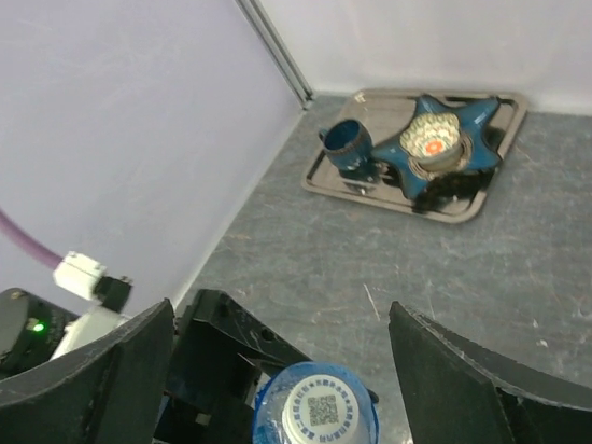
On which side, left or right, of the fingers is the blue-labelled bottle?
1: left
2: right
2
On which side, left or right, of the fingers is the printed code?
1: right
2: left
1
